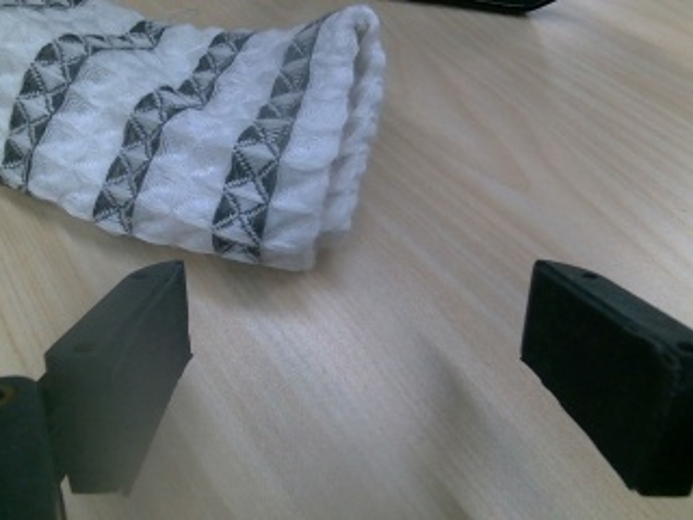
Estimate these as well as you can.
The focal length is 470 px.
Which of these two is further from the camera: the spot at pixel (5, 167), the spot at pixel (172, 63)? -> the spot at pixel (172, 63)
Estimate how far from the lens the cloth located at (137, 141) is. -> roughly 4.8 inches
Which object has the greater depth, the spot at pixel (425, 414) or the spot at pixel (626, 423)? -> the spot at pixel (425, 414)
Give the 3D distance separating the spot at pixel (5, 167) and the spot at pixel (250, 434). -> roughly 4.0 inches
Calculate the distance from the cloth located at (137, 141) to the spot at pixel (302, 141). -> roughly 1.9 inches
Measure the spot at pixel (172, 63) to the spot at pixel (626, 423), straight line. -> roughly 6.1 inches
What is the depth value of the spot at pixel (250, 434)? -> roughly 4.4 inches
